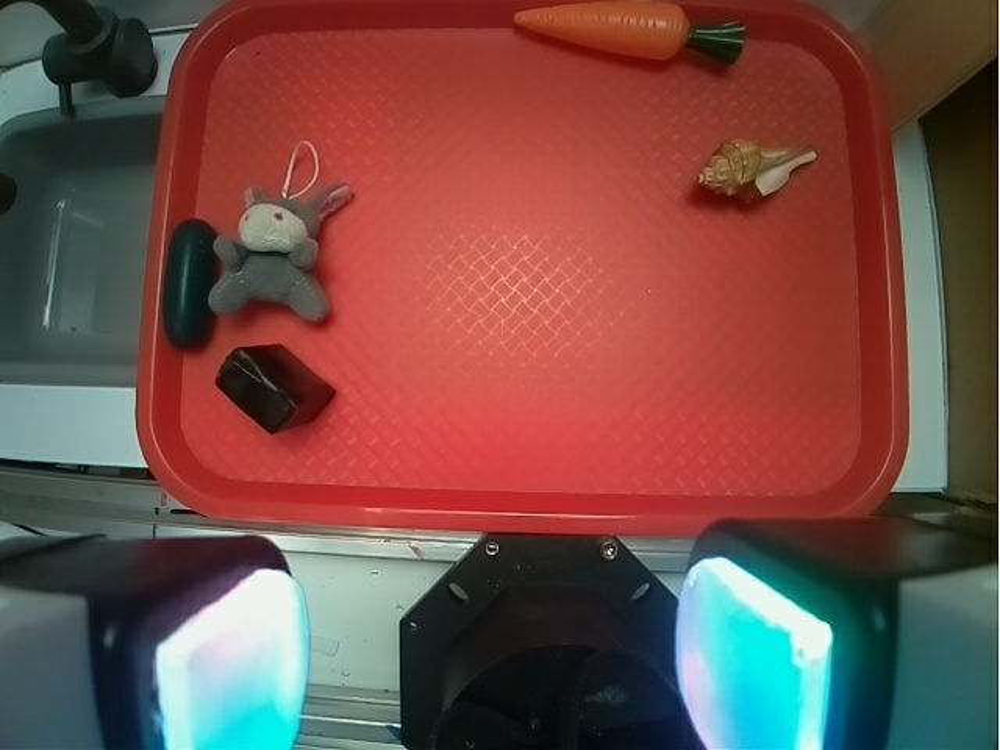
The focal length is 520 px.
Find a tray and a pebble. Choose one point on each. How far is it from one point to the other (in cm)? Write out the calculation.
Tray: pixel (530, 471), depth ≈ 27.3 cm
Pebble: pixel (191, 283), depth ≈ 27.1 cm
Difference in the image plane ≈ 20.7 cm
Depth difference = 27.3 - 27.1 = 0.2 cm
Total distance = sqrt(difference in the image plane^2 + depth difference^2) = sqrt(20.7^2 + 0.2^2) = 20.7 cm
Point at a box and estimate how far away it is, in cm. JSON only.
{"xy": [275, 386], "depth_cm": 23.3}
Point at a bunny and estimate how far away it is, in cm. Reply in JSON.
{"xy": [275, 250], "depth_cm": 25.3}
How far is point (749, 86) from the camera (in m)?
0.280
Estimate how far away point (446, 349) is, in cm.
27.9
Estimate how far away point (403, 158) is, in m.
0.288
